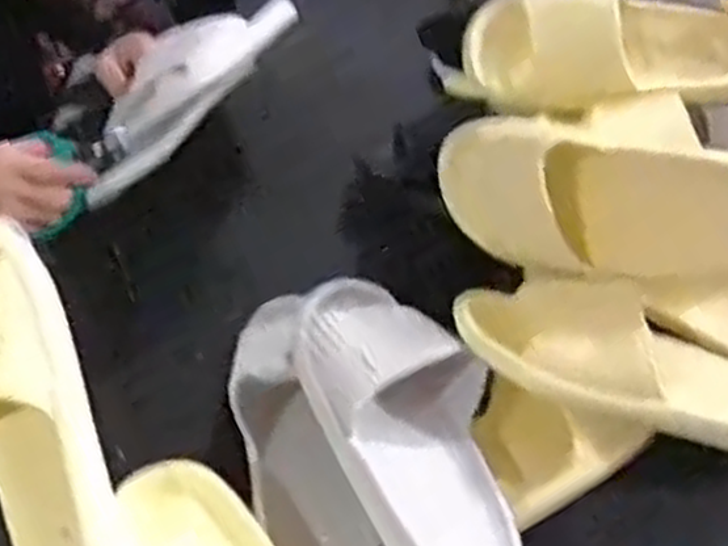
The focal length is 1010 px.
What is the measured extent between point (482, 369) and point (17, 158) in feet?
1.438

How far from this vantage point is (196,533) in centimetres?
64.1

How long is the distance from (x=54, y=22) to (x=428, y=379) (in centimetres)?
65.3

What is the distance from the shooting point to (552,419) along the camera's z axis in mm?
700

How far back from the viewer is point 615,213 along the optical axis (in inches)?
27.35

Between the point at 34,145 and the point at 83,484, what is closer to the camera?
the point at 83,484

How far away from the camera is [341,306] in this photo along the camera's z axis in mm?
752

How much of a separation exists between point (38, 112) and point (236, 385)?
54.0cm

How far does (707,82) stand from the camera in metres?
0.764

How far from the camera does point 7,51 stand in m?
1.101

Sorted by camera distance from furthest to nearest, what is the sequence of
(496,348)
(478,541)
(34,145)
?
(34,145), (496,348), (478,541)

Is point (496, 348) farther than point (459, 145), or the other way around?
point (459, 145)

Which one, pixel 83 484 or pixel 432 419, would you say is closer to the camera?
pixel 83 484

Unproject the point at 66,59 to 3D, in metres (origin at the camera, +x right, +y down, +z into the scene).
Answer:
(-0.318, -0.231, 1.129)

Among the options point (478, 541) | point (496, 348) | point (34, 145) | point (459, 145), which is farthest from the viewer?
point (34, 145)

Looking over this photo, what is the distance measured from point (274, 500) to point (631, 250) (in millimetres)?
304

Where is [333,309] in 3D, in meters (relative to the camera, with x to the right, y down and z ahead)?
(-0.020, 0.026, 0.741)

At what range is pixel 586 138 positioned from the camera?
27.65 inches

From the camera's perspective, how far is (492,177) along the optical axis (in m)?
0.740

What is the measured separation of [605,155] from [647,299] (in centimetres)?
13.0

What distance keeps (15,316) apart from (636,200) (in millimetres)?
407

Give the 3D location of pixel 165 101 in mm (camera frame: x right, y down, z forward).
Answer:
(-172, -151, 911)

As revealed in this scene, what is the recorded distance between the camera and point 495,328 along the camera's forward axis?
2.287 ft
